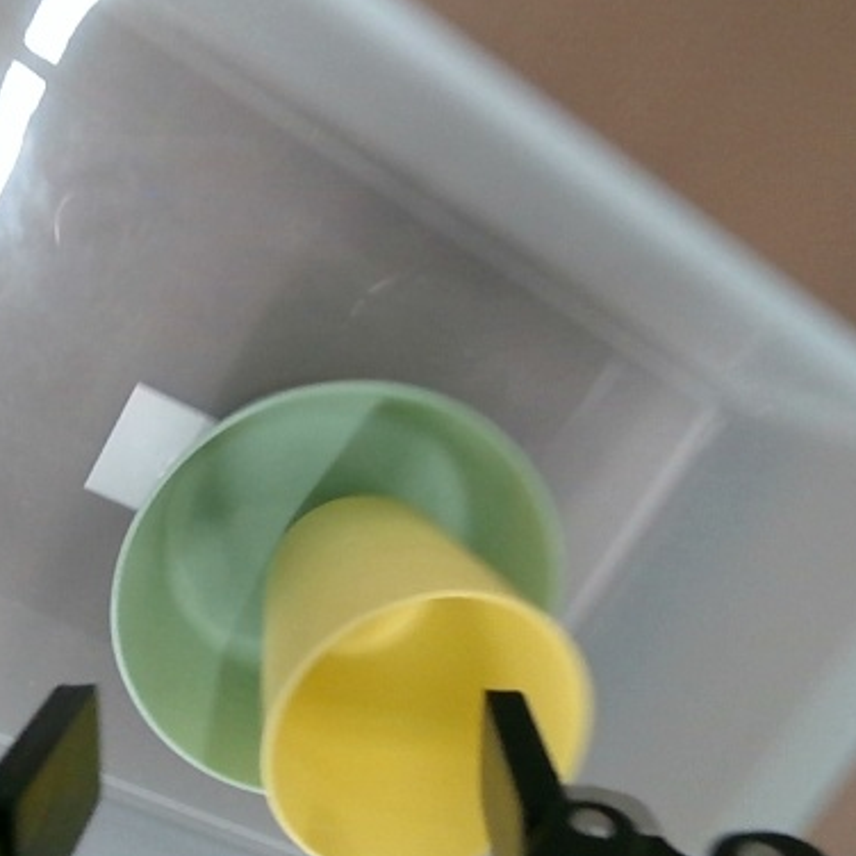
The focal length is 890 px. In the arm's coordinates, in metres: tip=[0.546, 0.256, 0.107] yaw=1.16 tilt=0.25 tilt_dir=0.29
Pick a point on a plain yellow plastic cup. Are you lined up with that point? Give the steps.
Plain yellow plastic cup: pixel (347, 734)
Going straight down, the gripper lands at: (251, 490)
Error right in the image ≈ 0.021 m
Error up in the image ≈ -0.054 m
Image right, in the arm's axes = (cos(yaw), sin(yaw)) = (cos(1.16), sin(1.16)) = (0.399, 0.917)
Image up, in the arm's axes = (-sin(yaw), cos(yaw)) = (-0.917, 0.399)
Move = error right · image right + error up · image up = 0.021 · (0.399, 0.917) + (-0.054) · (-0.917, 0.399) = (0.058, -0.002) m
Goal = tip + move = (0.546, 0.256) + (0.058, -0.002) = (0.604, 0.254) m
Length of the move = √(0.058² + (-0.002)²) = 0.058 m
Lined up (within 0.02 m)? 0.058 ≥ 0.02, so no
